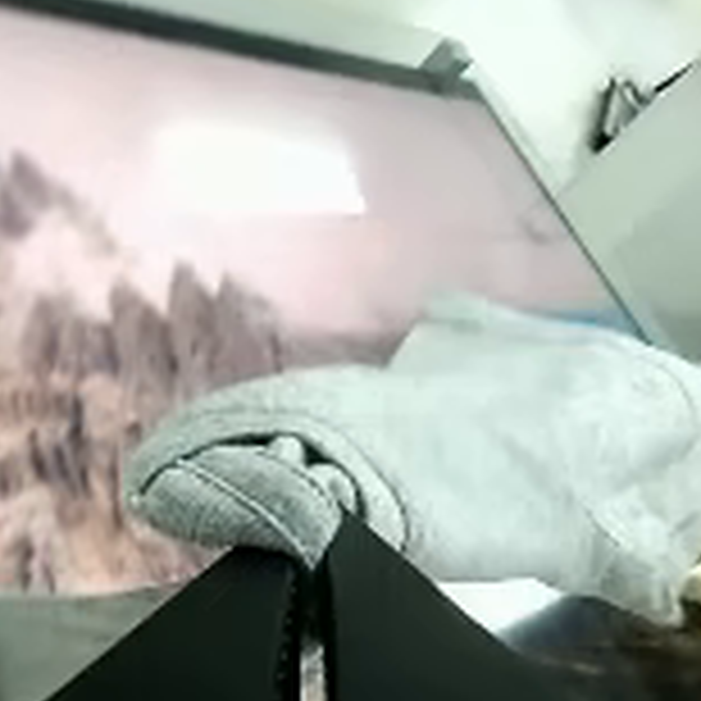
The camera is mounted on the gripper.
closest to lens, the spot at 2,457 or the spot at 434,75 ... the spot at 2,457
the spot at 93,498 distance from viewpoint ... 0.73 metres
depth reading for the spot at 530,143 ... 1.50 metres
distance from camera to the spot at 298,361 ... 0.95 metres
